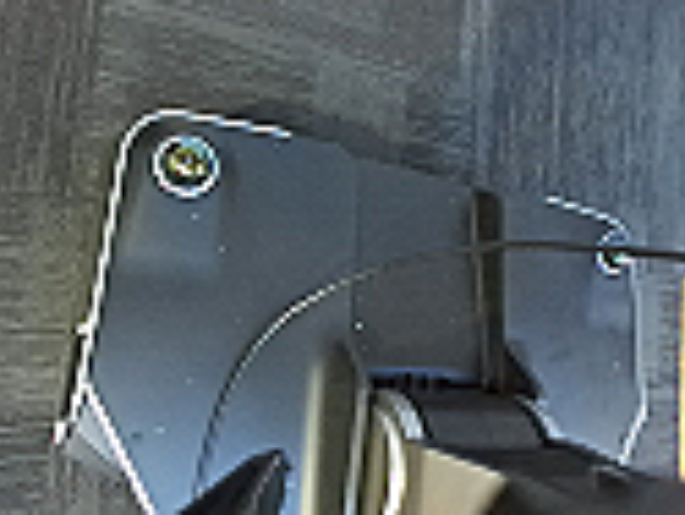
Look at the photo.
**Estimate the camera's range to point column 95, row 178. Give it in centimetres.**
66.6 cm

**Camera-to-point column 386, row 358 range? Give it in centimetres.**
52.0 cm

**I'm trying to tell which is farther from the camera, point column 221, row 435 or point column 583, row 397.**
point column 583, row 397

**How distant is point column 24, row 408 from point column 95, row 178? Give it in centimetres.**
31.2 cm

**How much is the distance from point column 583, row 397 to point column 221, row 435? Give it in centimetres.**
43.3 cm

